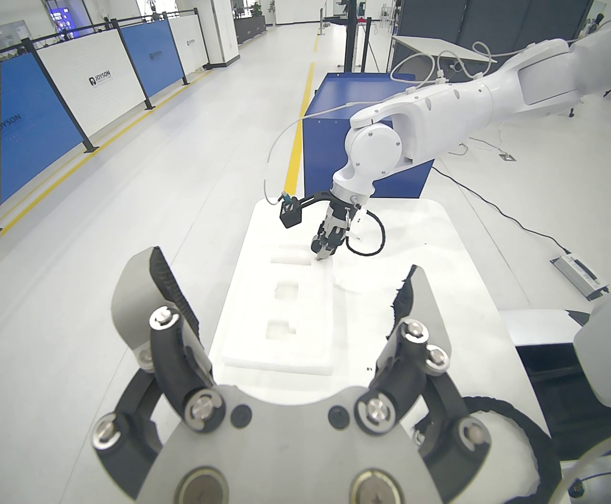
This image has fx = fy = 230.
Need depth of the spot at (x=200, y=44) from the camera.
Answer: 181.4 in.
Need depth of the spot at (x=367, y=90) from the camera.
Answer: 34.0 in.
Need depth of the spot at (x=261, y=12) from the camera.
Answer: 220.2 in.
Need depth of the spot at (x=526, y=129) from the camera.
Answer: 95.1 in.
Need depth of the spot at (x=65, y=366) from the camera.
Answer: 39.7 in.
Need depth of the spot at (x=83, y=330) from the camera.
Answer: 44.4 in.
